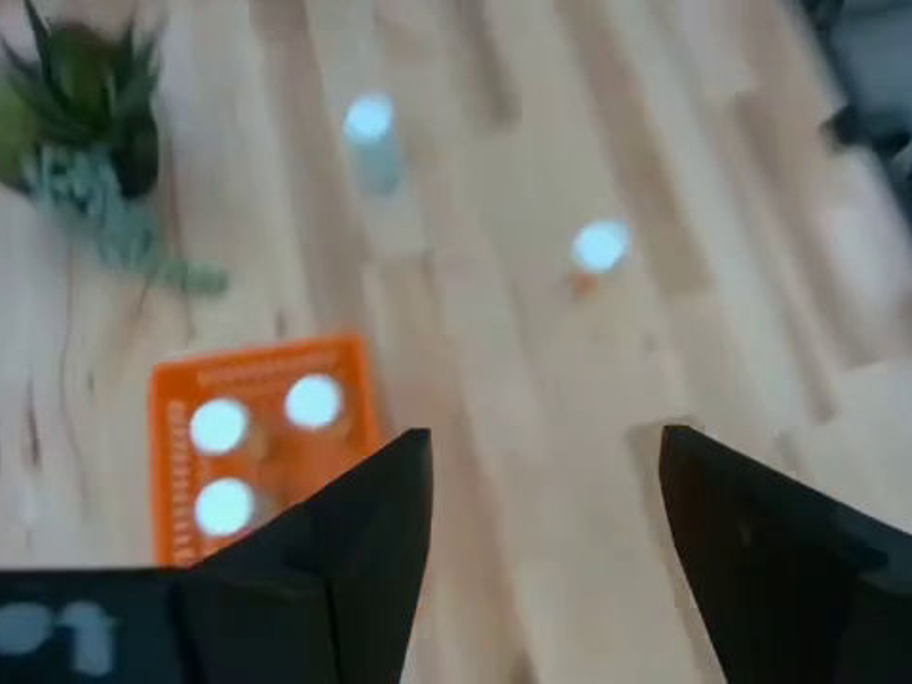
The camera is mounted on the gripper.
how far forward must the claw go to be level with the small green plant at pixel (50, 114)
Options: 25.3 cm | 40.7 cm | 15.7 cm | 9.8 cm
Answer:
25.3 cm
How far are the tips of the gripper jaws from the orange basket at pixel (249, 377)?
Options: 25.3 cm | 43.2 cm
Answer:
25.3 cm
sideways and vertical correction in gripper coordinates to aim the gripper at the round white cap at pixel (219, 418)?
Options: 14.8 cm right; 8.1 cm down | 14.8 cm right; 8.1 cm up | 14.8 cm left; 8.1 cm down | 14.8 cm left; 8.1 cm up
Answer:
14.8 cm left; 8.1 cm down
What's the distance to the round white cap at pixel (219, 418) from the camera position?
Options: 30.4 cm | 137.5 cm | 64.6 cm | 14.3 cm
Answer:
30.4 cm
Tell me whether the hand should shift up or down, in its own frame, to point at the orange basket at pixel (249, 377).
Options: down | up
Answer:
down
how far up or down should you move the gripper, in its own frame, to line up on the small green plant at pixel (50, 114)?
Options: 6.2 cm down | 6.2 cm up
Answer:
6.2 cm up
